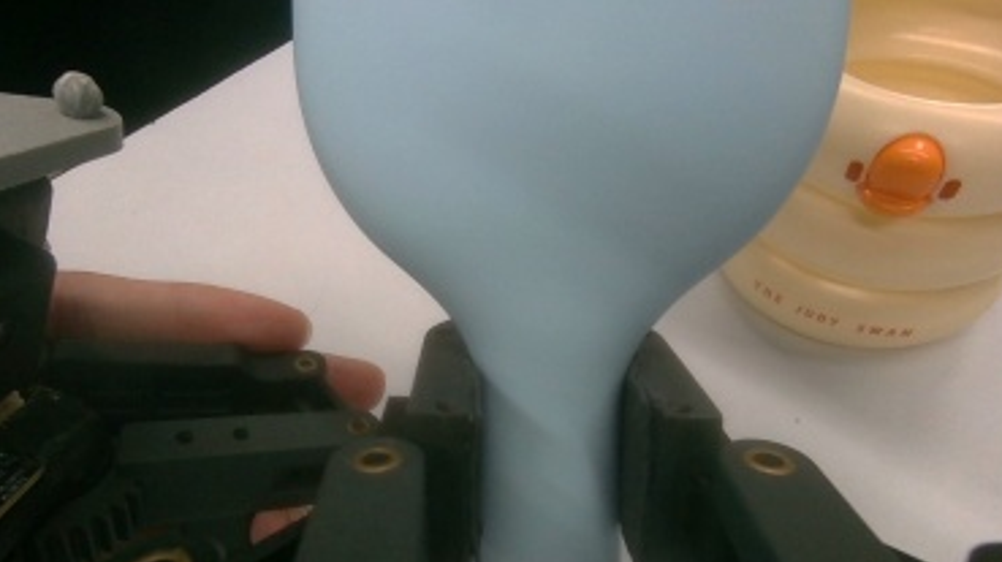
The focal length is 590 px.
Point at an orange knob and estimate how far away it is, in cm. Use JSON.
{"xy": [908, 166], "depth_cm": 15.1}
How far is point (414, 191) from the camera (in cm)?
7.8
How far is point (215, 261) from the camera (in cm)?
29.5
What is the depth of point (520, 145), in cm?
7.2
